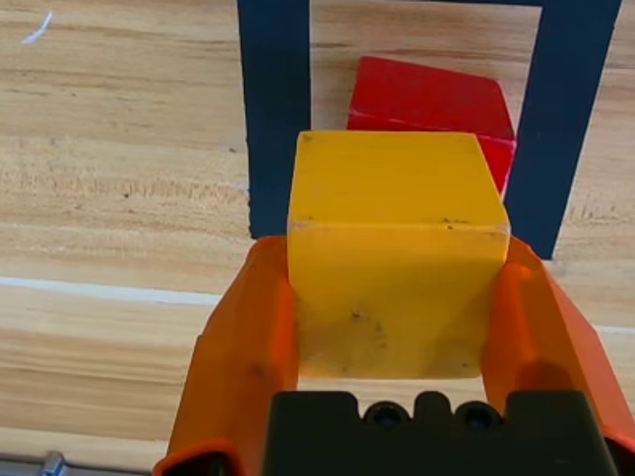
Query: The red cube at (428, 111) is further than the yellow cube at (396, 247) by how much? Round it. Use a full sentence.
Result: The distance from the camera to the red cube at (428, 111) minus the distance to the yellow cube at (396, 247) comes out to 0.04 metres.
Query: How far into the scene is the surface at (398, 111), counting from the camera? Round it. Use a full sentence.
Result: In camera coordinates, the surface at (398, 111) has a depth of 0.15 metres.
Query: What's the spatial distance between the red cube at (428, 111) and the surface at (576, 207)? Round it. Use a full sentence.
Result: The actual distance between the red cube at (428, 111) and the surface at (576, 207) is close to 0.07 metres.
